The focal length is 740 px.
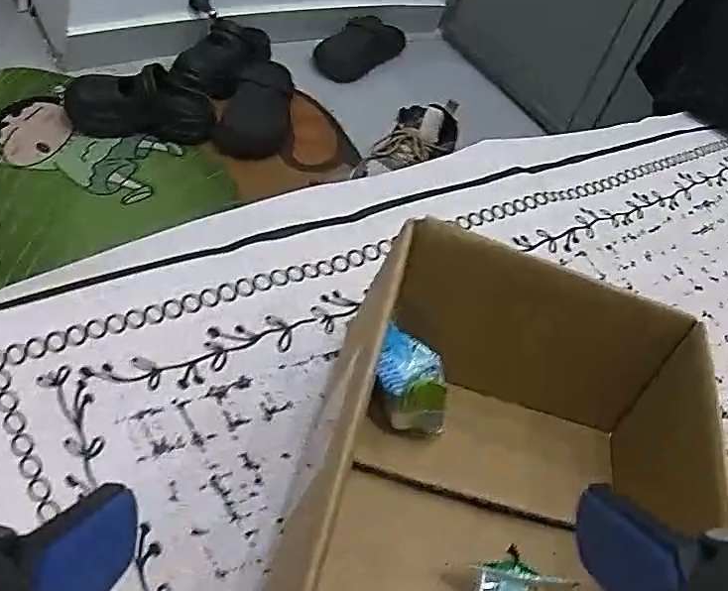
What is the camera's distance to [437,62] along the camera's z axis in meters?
1.62

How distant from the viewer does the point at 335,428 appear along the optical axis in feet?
0.84

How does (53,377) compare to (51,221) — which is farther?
(51,221)

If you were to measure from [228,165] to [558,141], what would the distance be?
702 mm

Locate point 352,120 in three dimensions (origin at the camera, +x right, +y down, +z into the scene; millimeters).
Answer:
(-21, -332, 1376)

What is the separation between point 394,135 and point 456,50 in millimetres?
612

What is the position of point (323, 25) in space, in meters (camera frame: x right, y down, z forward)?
(-0.086, -0.581, 1.513)

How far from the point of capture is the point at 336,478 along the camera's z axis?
0.23m

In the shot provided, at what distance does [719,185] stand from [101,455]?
56.0 cm

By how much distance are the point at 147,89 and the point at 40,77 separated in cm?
25.8

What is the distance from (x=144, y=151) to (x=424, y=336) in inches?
34.89

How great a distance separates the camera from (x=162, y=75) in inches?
45.08

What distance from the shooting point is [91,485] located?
30.2cm

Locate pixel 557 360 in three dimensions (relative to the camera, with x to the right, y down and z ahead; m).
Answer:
(0.098, 0.033, 0.364)

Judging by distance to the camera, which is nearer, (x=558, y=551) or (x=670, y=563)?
(x=670, y=563)

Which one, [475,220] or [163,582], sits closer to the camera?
[163,582]

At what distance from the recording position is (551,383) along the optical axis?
1.228 feet

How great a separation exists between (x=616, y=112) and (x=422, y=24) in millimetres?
542

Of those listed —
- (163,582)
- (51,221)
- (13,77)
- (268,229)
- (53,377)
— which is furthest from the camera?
(13,77)

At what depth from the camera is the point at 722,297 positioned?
19.91 inches

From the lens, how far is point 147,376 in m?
0.34

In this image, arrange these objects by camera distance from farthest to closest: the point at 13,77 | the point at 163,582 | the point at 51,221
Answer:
1. the point at 13,77
2. the point at 51,221
3. the point at 163,582

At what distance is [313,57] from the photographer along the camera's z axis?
4.794ft
